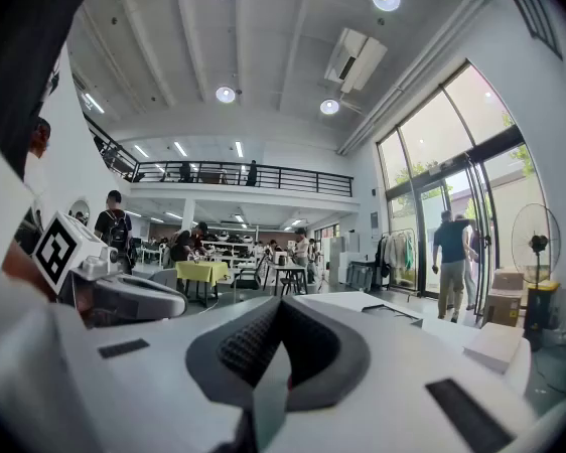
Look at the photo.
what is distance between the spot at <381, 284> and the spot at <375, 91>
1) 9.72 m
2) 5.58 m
2
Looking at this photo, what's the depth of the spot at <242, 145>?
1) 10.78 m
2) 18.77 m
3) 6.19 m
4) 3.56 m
3
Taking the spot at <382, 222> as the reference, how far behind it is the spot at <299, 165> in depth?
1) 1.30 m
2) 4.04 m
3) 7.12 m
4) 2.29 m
1
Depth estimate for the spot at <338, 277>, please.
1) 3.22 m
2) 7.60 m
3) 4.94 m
3
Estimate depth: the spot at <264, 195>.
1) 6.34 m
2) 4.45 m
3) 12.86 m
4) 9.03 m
2
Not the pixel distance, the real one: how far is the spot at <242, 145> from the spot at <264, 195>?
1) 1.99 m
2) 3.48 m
2
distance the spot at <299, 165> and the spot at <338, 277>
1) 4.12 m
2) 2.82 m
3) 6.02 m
1
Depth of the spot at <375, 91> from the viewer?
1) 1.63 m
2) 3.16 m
2
